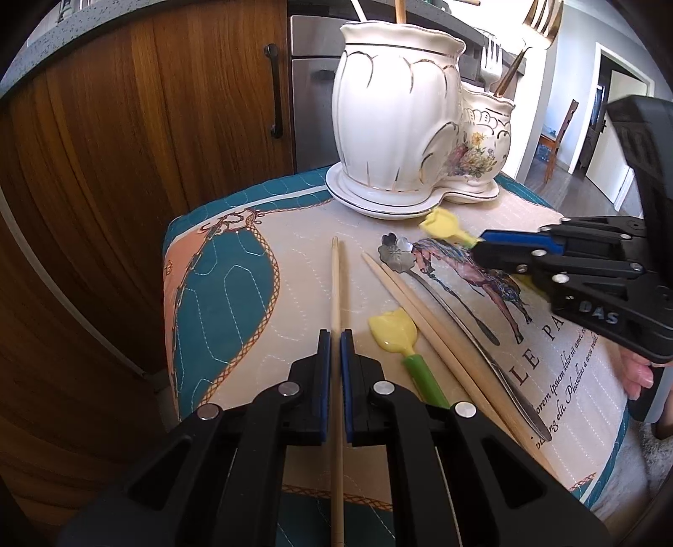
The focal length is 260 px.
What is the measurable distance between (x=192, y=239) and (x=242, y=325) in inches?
3.77

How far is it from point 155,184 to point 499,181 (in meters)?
0.467

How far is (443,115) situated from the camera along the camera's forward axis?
0.127m

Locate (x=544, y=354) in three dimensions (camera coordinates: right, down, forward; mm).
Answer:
(138, 52, 122)

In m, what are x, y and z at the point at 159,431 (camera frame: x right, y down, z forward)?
(-0.377, 0.336, 0.391)

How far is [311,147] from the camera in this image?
1.338ft

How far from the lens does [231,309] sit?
142mm

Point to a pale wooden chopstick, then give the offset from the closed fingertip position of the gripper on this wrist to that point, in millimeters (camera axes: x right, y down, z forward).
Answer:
(335,286), offset (2, -29, 22)

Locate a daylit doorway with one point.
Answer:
(610,126)

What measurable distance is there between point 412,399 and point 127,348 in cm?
56.1

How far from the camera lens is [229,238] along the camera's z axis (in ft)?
0.588

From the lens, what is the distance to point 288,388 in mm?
76

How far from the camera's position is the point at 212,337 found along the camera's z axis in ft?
0.423

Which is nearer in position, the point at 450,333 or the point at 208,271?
the point at 450,333

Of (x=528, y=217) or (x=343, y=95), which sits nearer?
(x=343, y=95)

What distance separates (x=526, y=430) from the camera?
0.301ft

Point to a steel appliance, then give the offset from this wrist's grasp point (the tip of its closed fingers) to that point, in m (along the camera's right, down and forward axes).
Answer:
(311,84), offset (-0.033, -0.335, 0.194)

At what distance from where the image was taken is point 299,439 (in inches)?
2.46

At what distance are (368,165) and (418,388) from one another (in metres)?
0.141

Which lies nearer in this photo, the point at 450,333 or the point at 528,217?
the point at 450,333
